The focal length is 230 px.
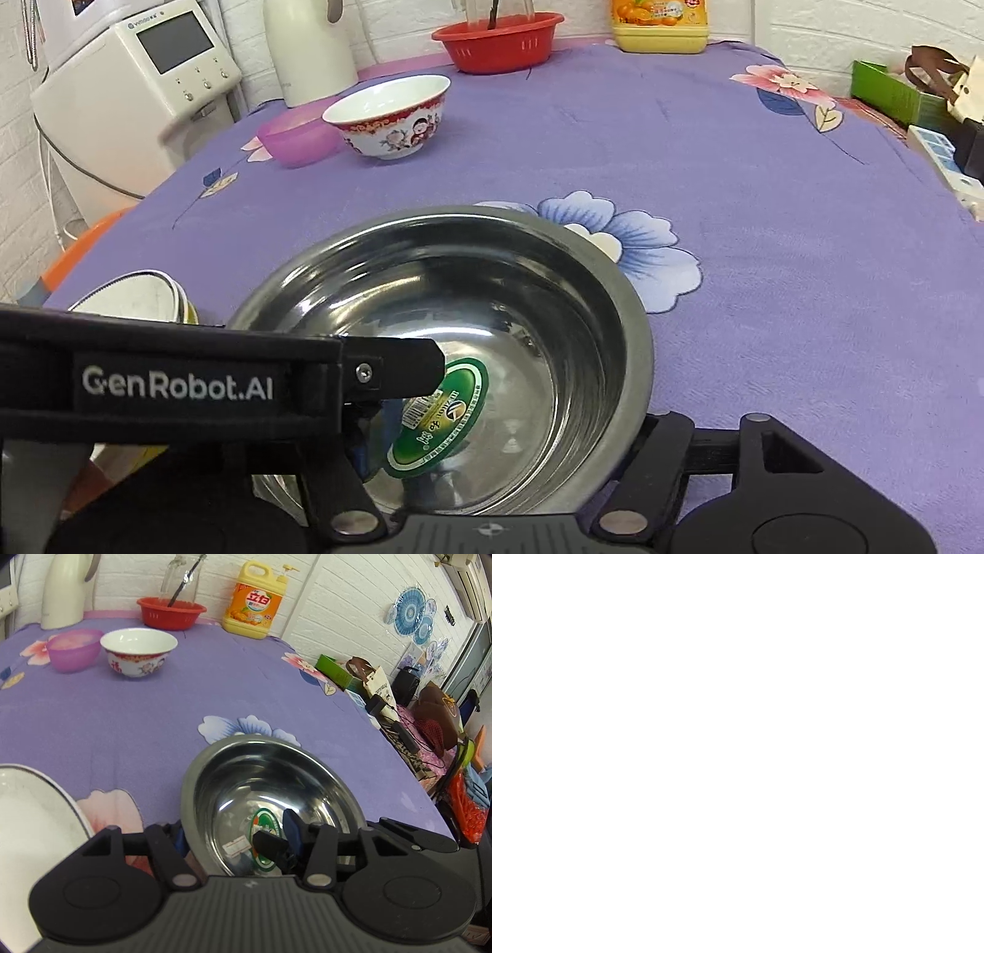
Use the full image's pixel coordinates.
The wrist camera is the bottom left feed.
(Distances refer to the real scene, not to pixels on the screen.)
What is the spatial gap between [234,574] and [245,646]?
0.951 ft

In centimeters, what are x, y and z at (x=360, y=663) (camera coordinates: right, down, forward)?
(44.6, -38.9, 82.2)

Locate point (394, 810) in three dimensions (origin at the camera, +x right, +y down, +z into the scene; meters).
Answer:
(0.198, 0.074, 0.274)

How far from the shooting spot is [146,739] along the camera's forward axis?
0.212 meters

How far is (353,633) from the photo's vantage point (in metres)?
0.855

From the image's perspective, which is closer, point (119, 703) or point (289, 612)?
point (119, 703)

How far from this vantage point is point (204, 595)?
1.842 ft

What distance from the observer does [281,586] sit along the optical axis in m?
0.521

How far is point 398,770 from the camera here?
1.176 feet

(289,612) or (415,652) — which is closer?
(289,612)

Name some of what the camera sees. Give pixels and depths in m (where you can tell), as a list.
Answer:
- white plate (27, 824)
- white patterned bowl (138, 652)
- steel bowl (276, 781): 0.187 m
- red basket (171, 612): 0.414 m
- yellow detergent bottle (254, 603): 0.539 m
- pink plastic bowl (73, 649): 0.209 m

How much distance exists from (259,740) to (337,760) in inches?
6.82

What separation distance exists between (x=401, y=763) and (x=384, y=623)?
2.932 feet

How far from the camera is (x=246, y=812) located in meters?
0.172

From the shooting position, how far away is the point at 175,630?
473mm

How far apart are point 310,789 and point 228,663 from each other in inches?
12.69

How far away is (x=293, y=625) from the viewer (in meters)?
0.746

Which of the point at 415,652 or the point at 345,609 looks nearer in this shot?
the point at 345,609
